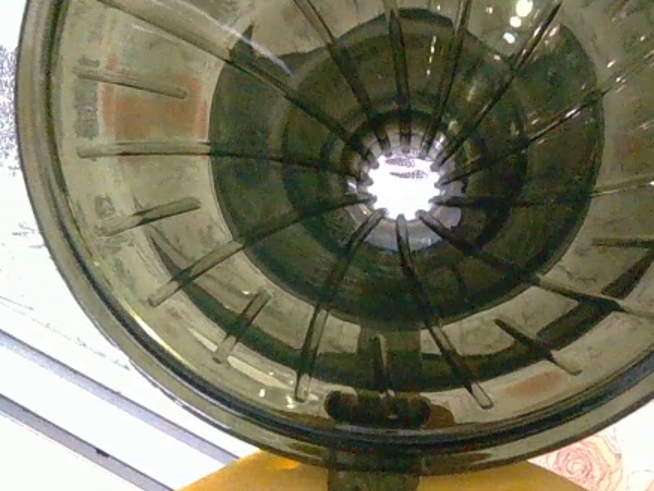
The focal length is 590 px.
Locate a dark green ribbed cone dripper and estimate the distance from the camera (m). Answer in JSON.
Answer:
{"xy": [409, 156], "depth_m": 0.182}

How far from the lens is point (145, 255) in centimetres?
10.0

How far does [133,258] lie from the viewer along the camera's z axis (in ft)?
0.314

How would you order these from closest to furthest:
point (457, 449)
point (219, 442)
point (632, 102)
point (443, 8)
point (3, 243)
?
point (457, 449), point (632, 102), point (443, 8), point (219, 442), point (3, 243)

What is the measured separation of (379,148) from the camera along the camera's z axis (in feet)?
0.592

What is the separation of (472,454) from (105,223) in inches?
2.51

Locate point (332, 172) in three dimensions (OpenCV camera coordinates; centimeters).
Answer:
(0.2, -2.1, 17.3)

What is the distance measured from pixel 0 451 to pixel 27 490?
23 millimetres

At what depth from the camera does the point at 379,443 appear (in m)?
0.075

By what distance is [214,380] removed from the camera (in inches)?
3.21

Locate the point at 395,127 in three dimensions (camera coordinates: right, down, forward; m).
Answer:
(0.021, -0.036, 0.178)

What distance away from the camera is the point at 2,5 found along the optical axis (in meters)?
0.291

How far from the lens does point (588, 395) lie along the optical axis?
72mm

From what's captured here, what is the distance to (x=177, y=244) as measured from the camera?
0.363 ft

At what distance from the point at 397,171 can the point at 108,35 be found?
10.4cm

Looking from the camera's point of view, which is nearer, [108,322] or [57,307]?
[108,322]

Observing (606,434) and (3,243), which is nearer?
(606,434)

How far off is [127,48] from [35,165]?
3.0 cm
